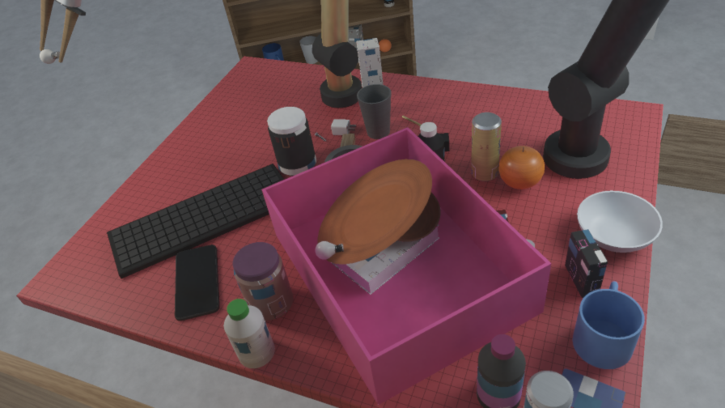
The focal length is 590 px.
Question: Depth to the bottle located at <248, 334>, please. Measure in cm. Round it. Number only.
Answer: 87

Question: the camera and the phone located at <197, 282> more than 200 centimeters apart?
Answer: no

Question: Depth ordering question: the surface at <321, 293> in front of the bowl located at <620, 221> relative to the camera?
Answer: yes

